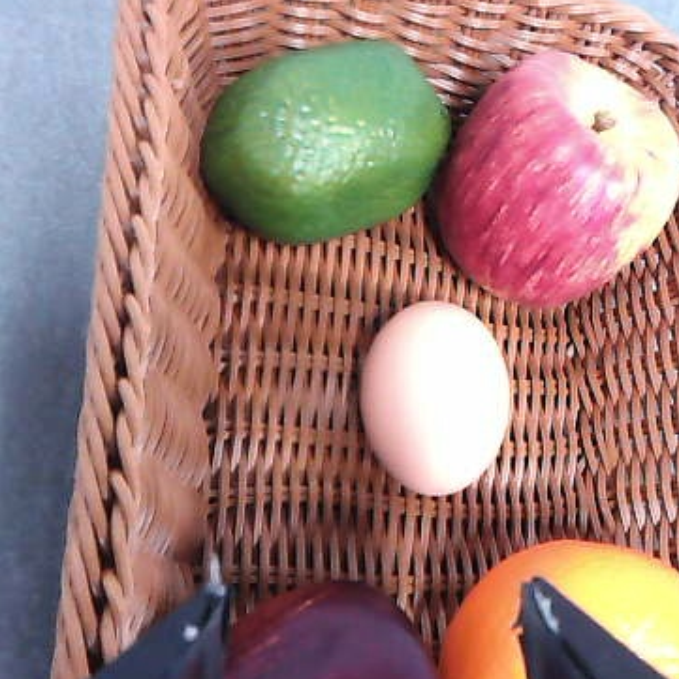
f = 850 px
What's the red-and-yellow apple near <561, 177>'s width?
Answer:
Approximately 68mm.
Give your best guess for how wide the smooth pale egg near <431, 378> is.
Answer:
Approximately 44mm.
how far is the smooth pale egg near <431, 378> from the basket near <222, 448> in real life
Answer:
Approximately 64mm.
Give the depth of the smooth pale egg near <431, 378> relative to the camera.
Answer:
Approximately 241mm.
